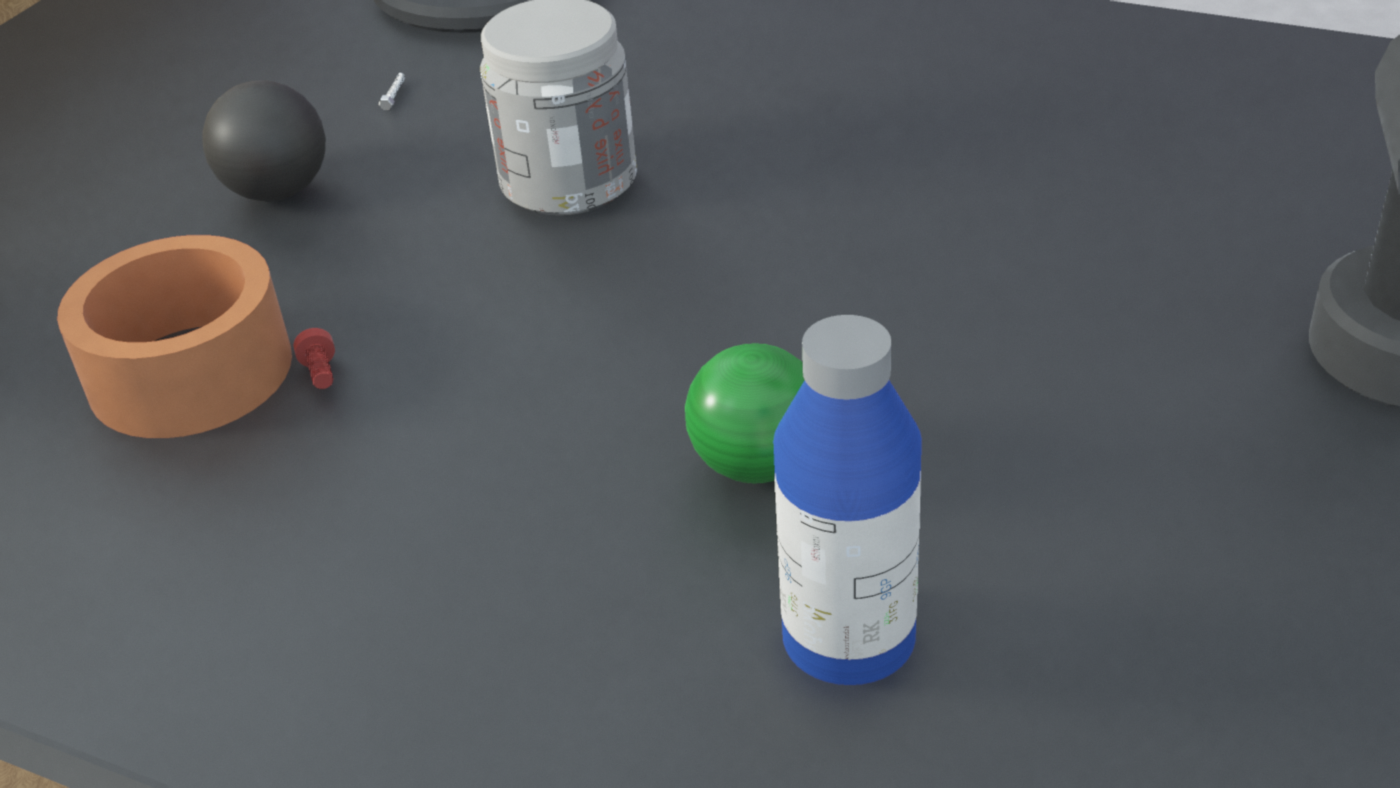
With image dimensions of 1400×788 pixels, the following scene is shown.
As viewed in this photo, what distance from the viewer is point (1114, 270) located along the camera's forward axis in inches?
32.11

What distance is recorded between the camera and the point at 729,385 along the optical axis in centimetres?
67.5

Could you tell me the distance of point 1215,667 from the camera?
2.018 ft

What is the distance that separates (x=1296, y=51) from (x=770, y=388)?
1.615 ft

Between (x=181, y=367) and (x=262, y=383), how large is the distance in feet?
0.15

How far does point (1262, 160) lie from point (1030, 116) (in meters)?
0.13

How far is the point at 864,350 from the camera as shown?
0.54 meters

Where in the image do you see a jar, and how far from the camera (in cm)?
(558, 106), 83.8 cm

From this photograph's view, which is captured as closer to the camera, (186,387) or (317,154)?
(186,387)

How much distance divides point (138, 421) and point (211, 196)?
213 millimetres

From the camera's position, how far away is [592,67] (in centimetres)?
83.7

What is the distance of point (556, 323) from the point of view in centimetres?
81.1

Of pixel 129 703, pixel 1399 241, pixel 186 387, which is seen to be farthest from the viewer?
pixel 186 387

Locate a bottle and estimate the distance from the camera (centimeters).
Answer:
(848, 508), 56.0 centimeters

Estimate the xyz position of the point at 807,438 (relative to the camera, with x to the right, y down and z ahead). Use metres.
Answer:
(0.037, 0.015, 0.557)

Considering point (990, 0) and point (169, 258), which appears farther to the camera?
point (990, 0)

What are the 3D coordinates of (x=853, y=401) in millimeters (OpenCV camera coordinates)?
(52, 3, 547)

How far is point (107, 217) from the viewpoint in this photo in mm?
916

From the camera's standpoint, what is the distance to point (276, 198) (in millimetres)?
901
